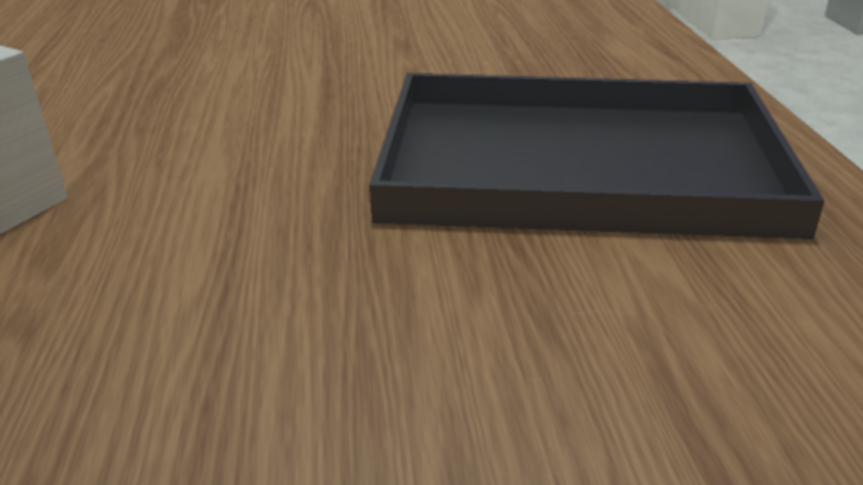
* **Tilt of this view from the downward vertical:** 57°
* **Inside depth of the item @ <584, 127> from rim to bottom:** 1.3 centimeters
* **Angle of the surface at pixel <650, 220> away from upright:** 0°
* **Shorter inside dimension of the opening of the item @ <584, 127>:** 9.8 centimeters
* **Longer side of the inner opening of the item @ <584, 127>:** 14.9 centimeters
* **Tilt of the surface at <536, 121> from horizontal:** 0°
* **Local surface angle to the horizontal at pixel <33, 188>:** 90°
